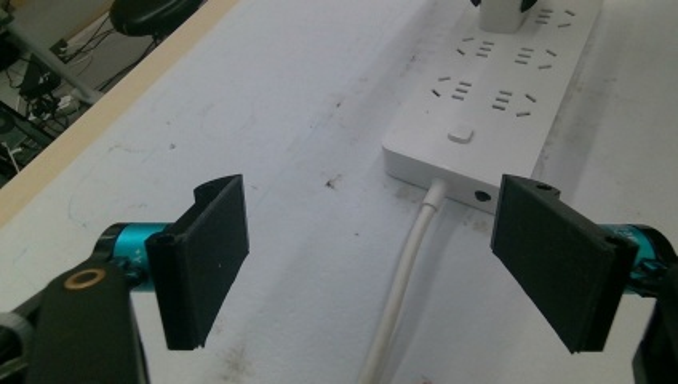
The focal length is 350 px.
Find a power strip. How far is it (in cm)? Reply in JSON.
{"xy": [467, 135], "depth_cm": 19.7}
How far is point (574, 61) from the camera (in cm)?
21.4
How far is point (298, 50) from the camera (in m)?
0.34
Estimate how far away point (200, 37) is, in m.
0.41
